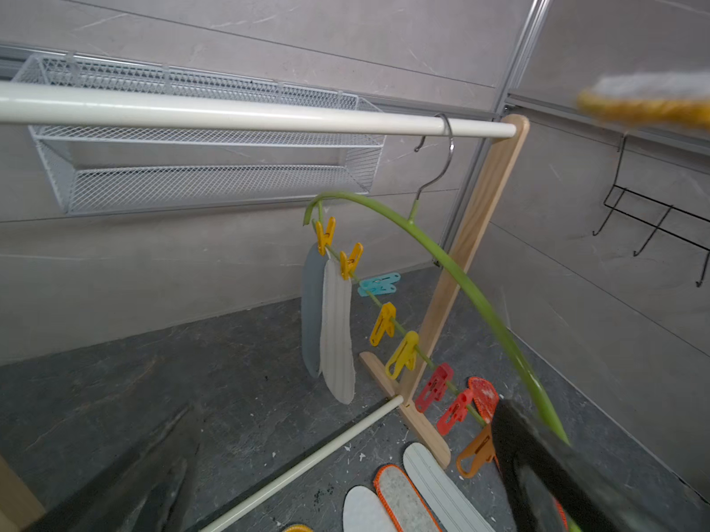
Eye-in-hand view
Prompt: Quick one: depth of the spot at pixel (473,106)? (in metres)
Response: 0.719

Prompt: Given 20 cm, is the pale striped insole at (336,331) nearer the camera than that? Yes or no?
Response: no

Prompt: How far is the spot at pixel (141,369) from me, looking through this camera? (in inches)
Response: 19.9

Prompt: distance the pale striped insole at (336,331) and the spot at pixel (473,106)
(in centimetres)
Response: 61.9

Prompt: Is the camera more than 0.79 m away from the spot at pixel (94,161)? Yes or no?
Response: no

